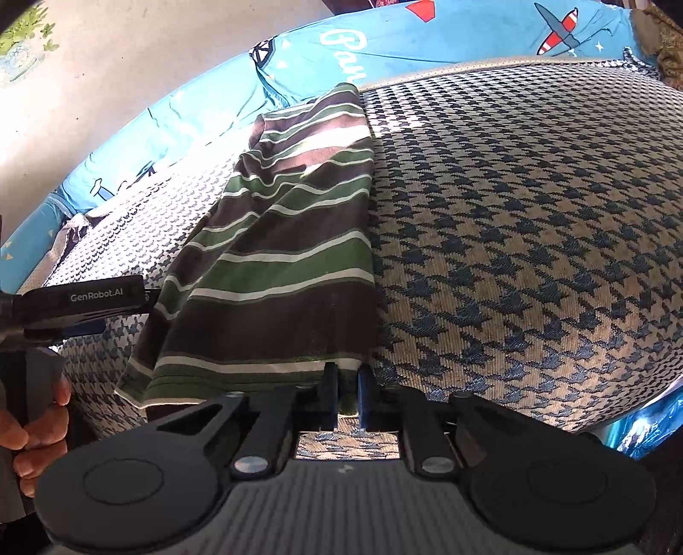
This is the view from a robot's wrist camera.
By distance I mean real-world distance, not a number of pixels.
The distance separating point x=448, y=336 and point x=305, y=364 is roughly 7.4 centimeters.
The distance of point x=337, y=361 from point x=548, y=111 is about 36.0 centimeters.
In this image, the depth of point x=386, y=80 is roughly 47.5 centimeters.
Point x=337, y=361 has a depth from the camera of 14.5 centimeters.
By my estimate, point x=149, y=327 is 19.7 centimeters from the camera.
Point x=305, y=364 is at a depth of 15.2 centimeters.
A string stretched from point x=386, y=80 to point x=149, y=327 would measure 54.2 centimeters.
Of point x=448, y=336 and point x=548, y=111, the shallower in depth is point x=448, y=336.
